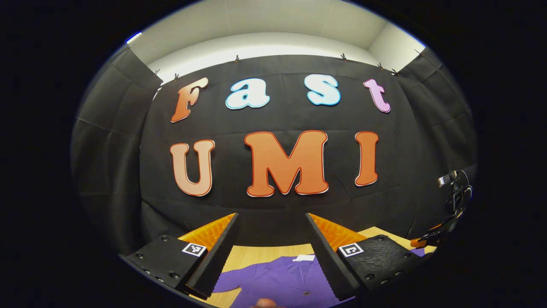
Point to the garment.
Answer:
[277, 278]

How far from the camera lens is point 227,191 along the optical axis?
665 mm

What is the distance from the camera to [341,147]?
65.7cm

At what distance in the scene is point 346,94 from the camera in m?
0.681

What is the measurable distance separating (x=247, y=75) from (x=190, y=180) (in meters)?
0.819

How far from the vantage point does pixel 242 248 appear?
66.1cm

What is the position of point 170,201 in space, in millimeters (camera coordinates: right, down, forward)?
(-683, 337, 672)

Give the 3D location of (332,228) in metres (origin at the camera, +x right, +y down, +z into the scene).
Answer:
(0.057, 0.078, 0.106)

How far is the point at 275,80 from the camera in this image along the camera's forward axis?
71.2 cm

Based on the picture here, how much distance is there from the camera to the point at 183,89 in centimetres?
76.2

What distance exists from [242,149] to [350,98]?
0.726 metres

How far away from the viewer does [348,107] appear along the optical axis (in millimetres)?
675

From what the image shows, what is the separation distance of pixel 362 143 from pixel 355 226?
594 millimetres

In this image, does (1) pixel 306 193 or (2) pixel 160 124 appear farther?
(2) pixel 160 124

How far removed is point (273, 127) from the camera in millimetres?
678

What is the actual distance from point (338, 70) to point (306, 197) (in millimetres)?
974
